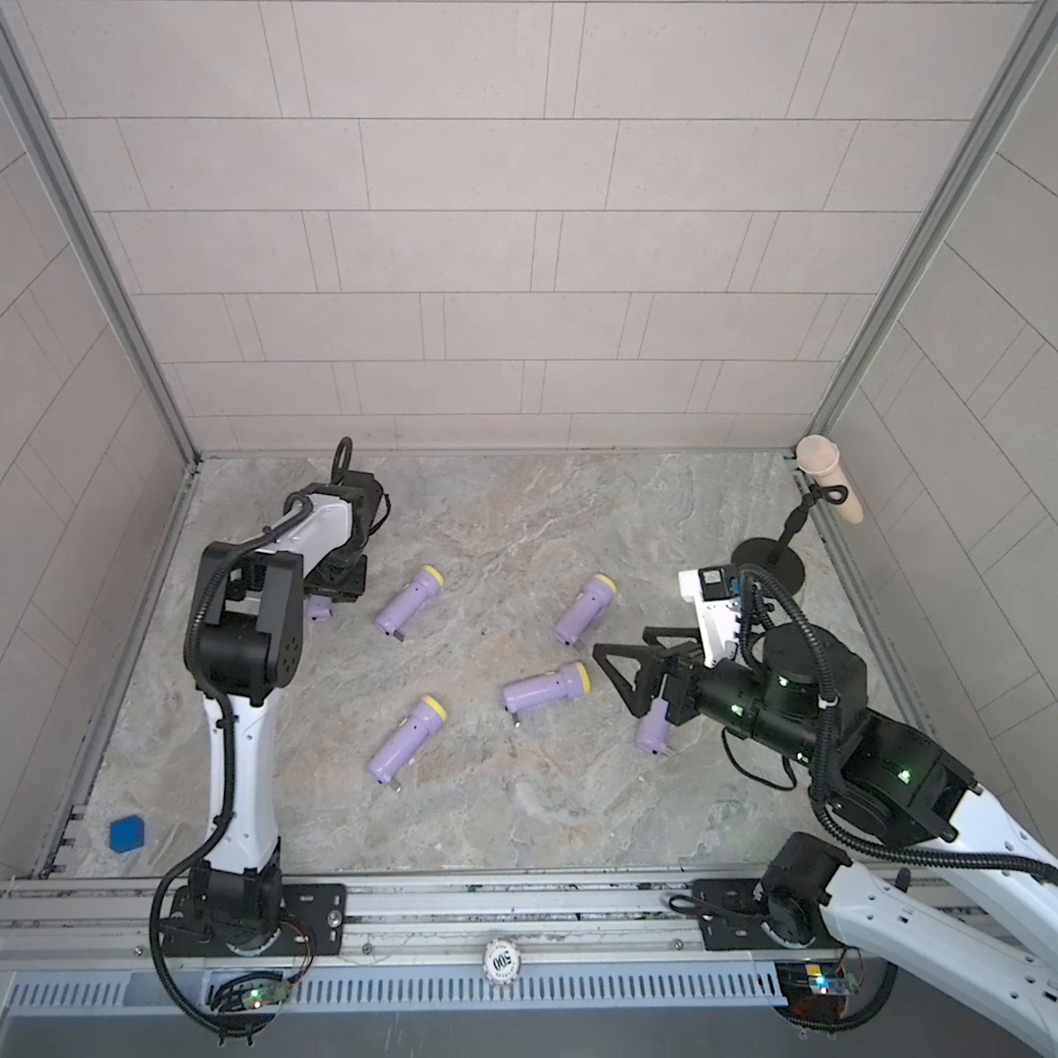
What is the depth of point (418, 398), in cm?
114.5
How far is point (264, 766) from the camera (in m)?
0.616
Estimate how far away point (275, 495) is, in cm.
113.9
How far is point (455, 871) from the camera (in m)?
0.775
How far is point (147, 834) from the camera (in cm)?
78.8
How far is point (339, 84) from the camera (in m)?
0.790
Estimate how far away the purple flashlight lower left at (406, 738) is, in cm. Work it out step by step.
Physical span ≈ 12.4 cm
Edges: (370, 774), (441, 703)
Span in the image = √((441 − 370)² + (774 − 703)²) = 100 px
Focal length ≈ 650 px
Depth = focal length × physical span ÷ span in the image = 650 × 12.4 ÷ 100 = 80.6 cm
